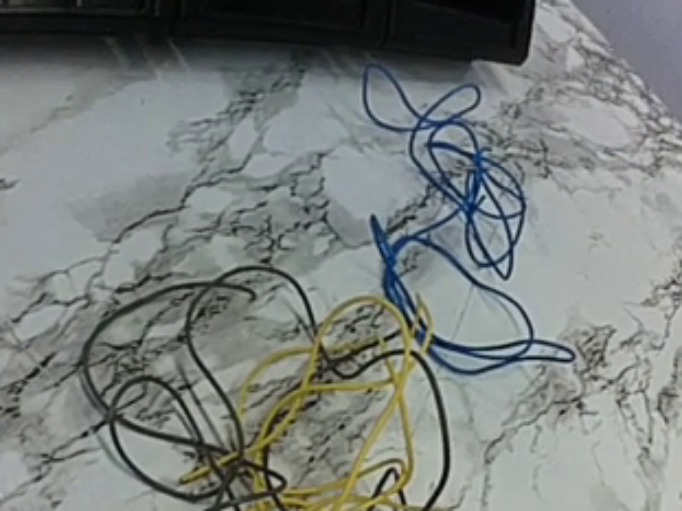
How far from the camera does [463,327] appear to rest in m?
0.330

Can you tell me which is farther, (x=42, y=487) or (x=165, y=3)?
(x=165, y=3)

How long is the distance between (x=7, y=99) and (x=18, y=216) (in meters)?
0.061

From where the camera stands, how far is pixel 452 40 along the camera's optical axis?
413 millimetres

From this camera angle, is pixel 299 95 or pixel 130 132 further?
pixel 299 95

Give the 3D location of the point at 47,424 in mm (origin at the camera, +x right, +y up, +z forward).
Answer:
(-94, -53, 220)

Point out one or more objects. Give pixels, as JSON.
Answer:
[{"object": "yellow cable", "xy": [327, 492]}, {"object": "dark grey-black cable", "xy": [172, 382]}, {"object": "blue cable", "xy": [459, 194]}]

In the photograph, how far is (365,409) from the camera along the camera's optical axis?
0.920 feet

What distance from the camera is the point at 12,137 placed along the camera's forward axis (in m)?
0.275

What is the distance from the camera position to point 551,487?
29.9cm

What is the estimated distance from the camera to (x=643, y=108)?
22.93 inches

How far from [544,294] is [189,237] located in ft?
0.614

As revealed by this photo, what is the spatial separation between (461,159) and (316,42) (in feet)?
0.342

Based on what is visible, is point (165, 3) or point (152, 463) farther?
point (165, 3)

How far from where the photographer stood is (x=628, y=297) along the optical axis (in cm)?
40.9

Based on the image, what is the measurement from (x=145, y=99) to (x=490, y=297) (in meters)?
0.186

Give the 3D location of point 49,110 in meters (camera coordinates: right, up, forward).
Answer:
(-0.123, 0.061, 0.292)

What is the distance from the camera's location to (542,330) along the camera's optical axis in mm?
355
